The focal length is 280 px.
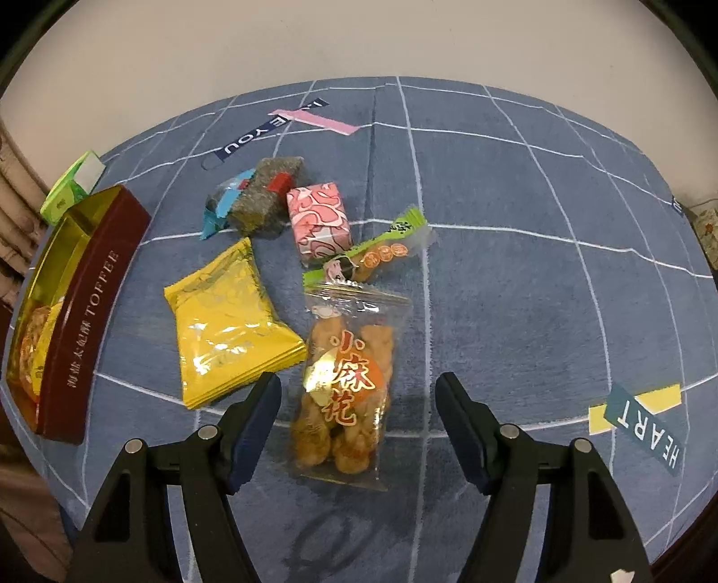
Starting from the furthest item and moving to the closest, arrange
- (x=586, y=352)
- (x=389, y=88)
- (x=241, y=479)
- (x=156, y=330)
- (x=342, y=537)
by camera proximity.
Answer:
(x=389, y=88) → (x=156, y=330) → (x=586, y=352) → (x=342, y=537) → (x=241, y=479)

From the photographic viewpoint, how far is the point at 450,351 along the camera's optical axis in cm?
13.6

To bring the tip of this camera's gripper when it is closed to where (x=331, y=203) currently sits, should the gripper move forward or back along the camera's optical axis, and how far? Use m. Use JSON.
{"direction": "forward", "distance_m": 0.024}

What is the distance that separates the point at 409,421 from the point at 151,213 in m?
0.292

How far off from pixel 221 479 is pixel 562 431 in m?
0.160

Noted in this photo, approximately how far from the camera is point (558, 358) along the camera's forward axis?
5.00 inches

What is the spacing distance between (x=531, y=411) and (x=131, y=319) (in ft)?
0.900

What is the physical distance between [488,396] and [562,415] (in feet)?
0.165

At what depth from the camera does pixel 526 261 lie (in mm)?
155

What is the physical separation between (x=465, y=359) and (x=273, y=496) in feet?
0.400

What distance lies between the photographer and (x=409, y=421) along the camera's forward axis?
12.4 cm

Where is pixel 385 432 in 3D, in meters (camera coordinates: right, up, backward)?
(0.013, -0.061, -0.122)

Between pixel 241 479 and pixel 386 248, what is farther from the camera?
pixel 386 248

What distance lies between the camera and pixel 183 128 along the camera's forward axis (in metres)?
0.293

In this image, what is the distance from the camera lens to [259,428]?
85 mm

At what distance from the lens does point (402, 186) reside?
18.8cm

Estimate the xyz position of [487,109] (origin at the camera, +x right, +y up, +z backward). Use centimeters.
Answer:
(15.5, 23.3, -24.3)

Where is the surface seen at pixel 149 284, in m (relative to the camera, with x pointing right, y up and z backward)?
(-0.165, 0.016, -0.174)

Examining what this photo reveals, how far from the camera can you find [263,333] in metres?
0.133

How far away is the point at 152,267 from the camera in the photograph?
18.1cm

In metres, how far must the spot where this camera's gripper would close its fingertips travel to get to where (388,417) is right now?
0.023

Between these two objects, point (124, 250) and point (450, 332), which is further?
point (124, 250)

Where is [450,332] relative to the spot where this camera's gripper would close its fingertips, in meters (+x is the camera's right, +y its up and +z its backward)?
(0.048, 0.021, -0.011)

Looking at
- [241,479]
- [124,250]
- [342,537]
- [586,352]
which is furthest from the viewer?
[124,250]

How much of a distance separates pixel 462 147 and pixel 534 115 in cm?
17.4

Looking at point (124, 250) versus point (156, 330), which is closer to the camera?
point (156, 330)

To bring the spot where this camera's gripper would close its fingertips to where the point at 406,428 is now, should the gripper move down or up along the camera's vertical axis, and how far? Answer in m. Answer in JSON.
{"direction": "down", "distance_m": 0.023}
